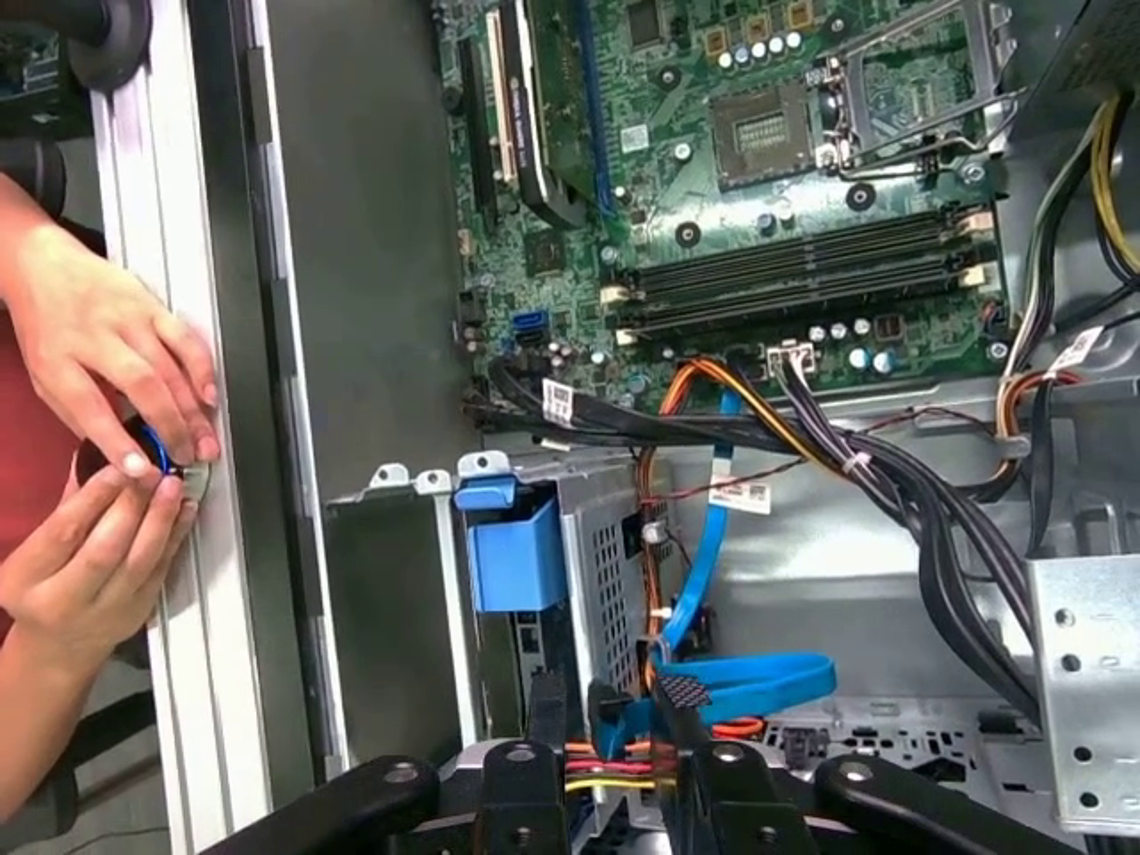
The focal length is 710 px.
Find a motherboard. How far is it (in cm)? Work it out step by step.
Position in the image: (750, 182)
Edges: (458, 206), (994, 197)
Span in the image = sqrt((994 - 458)^2 + (206 - 197)^2) = 536 px
Actual span ≈ 24.7 cm
Distance = focal length * actual span / span in the image = 710 * 24.7 / 536 = 32.7 cm
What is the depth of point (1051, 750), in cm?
15.6
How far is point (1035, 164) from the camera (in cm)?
28.3
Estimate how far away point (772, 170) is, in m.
0.311
